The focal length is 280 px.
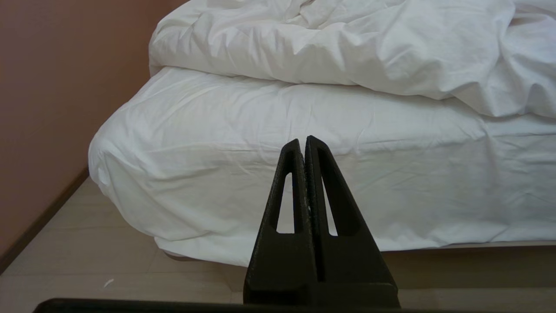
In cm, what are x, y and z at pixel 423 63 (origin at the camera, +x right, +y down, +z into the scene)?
(19.8, -13.2, 38.6)

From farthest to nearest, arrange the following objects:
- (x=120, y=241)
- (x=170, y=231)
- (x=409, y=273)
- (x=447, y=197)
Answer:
(x=120, y=241) > (x=409, y=273) > (x=170, y=231) > (x=447, y=197)

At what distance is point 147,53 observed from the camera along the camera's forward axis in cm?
199.4

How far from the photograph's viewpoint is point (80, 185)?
1322 mm

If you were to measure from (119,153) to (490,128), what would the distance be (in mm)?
600

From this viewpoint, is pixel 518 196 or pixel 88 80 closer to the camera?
pixel 518 196

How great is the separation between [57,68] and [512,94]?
1.642 m

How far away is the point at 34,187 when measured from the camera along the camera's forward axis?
3.735ft

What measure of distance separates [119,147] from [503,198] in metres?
0.657

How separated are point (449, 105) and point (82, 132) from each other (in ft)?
5.136

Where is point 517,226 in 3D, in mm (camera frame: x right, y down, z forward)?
(410, 115, 482)

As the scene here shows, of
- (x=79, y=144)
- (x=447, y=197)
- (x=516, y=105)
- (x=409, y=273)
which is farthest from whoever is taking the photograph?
(x=79, y=144)

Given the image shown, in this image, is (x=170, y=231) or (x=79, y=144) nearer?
(x=170, y=231)

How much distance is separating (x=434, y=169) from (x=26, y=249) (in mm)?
1403

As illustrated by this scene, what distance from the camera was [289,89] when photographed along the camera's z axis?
1.721 ft

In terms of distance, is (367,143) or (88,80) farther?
(88,80)

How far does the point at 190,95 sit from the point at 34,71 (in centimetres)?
107.1

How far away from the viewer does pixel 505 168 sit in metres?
0.420

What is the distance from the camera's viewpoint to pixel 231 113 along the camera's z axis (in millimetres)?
494

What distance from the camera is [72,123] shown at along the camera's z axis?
133.7 cm

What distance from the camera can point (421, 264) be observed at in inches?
30.67

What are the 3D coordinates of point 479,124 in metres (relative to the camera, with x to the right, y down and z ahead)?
(0.289, -0.051, 0.404)

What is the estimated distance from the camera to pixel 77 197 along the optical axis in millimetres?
1248
